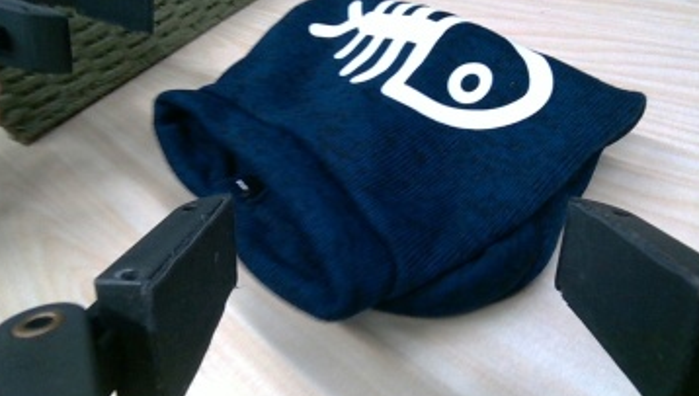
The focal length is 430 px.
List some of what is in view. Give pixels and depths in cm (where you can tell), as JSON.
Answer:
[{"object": "cloth", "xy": [401, 145], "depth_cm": 18.1}, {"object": "basket", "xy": [157, 20]}]

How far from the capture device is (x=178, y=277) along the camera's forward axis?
70 mm

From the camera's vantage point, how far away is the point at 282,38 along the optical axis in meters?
0.253

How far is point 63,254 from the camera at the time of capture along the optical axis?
23.7 cm

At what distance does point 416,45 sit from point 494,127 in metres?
0.059

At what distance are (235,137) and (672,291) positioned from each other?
17.2 cm

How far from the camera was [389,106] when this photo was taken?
192mm

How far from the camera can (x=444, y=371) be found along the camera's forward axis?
15.7 cm

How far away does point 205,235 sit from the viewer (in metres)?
0.079

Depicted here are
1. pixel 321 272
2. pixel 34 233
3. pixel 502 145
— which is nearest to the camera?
pixel 321 272

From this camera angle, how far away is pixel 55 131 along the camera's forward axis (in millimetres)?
322

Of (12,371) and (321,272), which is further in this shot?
(321,272)

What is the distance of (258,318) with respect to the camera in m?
0.186

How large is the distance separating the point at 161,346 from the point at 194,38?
36.4 centimetres

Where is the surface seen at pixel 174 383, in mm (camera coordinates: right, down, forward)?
(-29, 30, 71)

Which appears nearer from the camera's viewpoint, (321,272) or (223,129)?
(321,272)

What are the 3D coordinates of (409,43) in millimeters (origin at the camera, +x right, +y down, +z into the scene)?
(30, -78, 211)

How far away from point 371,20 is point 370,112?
0.087 metres
